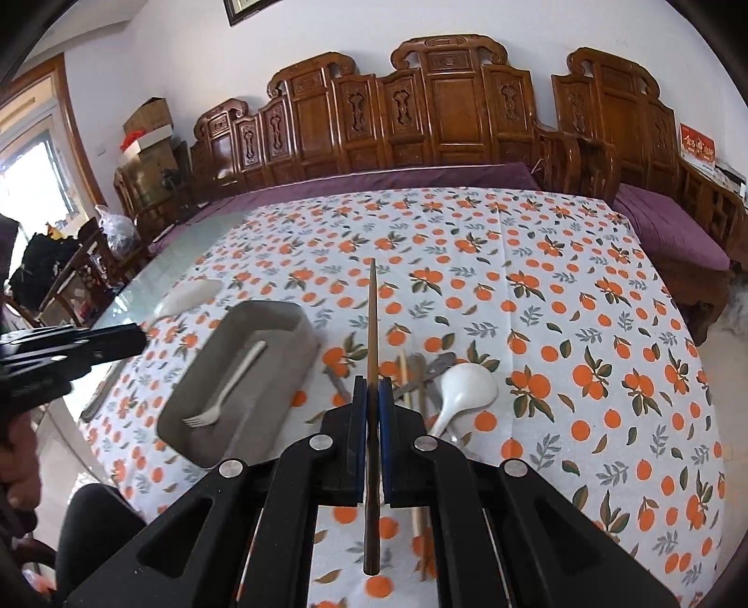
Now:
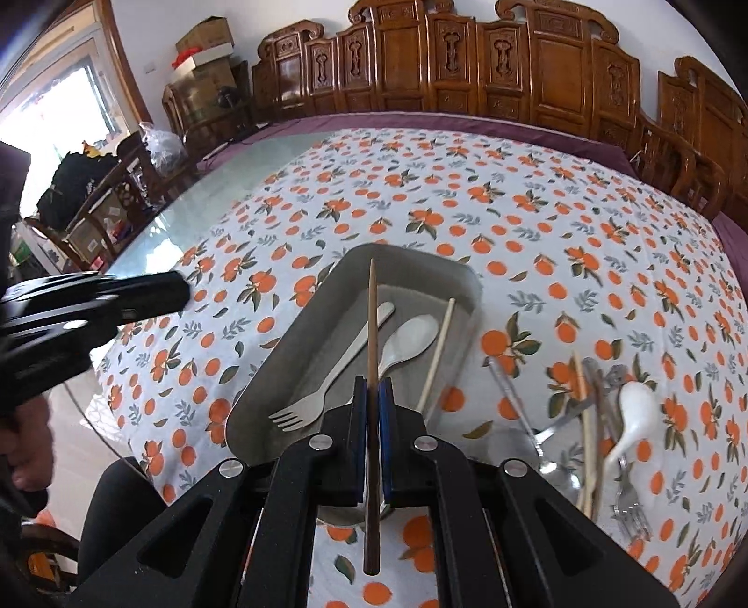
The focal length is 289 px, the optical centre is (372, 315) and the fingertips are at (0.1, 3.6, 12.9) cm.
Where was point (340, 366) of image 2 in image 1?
[227, 388]
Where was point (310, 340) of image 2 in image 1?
[209, 372]
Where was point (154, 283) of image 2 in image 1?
[117, 331]
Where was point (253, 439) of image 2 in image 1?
[177, 438]
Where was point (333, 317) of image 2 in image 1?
[226, 356]
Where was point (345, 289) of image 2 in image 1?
[234, 336]
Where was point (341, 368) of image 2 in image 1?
[228, 389]
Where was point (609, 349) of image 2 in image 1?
[439, 343]
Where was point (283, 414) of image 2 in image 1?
[193, 419]
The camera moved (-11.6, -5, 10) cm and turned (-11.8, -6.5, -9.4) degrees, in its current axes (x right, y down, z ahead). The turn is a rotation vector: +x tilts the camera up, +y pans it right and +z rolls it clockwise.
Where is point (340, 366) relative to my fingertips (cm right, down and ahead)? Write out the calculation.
Same point in image 1: (227, 388)
Lens distortion: too large to triangulate
Depth by eye ≈ 24.0 cm
Right of the camera = (x − centre x) × depth ÷ focal length = (340 − 372) × 24.0 ÷ 289 = -2.7 cm
Down from the camera = (y − centre y) × depth ÷ focal length = (366 − 315) × 24.0 ÷ 289 = 4.2 cm
Offset = (right, down, depth) − fingertips = (-2.7, 4.2, 24.0) − (0.1, 3.6, 12.9) = (-2.8, 0.6, 11.1) cm
Is that point where the fingertips would close? no
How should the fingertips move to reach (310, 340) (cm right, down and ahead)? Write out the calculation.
Same point in image 1: (209, 372)
Lens distortion: too large to triangulate
Depth by eye ≈ 24.2 cm
Right of the camera = (x − centre x) × depth ÷ focal length = (310 − 372) × 24.2 ÷ 289 = -5.2 cm
Down from the camera = (y − centre y) × depth ÷ focal length = (340 − 315) × 24.2 ÷ 289 = 2.1 cm
Offset = (right, down, depth) − fingertips = (-5.2, 2.1, 24.2) − (0.1, 3.6, 12.9) = (-5.3, -1.5, 11.3) cm
Is that point where the fingertips would close? no
